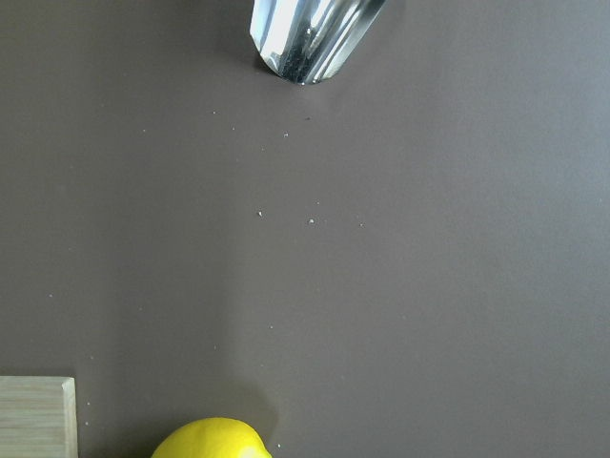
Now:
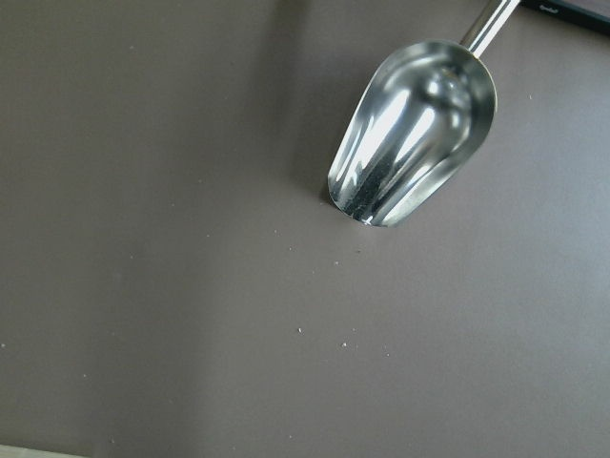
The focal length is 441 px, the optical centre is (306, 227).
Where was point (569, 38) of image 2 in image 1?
out of view
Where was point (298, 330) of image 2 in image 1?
[259, 214]
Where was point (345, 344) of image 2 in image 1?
[312, 221]
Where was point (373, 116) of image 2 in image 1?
out of view
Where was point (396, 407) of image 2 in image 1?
[381, 280]
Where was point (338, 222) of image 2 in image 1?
[279, 89]
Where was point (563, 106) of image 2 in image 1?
out of view
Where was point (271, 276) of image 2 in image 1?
[218, 161]
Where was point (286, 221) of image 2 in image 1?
[223, 100]
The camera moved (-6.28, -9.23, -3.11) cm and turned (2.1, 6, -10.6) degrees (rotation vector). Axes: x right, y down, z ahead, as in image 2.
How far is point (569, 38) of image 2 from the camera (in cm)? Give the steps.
Match in image 1: out of view, so can't triangulate
Estimated depth ≈ 38.2 cm
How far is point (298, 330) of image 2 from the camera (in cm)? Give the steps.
Match in image 1: (259, 214)
Lens distortion: small
With the camera's turn undone = (259, 214) rotated by (-2.1, -6, 10.6) degrees = (214, 217)
Disparity in y = 217 − 330 = -113 px
Pixels from centre = 217 − 227 = -10 px
Depth = (focal length × move down − pixels from centre × move ahead) ÷ disparity = (441 × (-9.23) − (-10) × (-3.11)) ÷ (-113) = (-4070.43 − 31.1) ÷ (-113) = -4101.53 ÷ (-113) = 36.3 cm
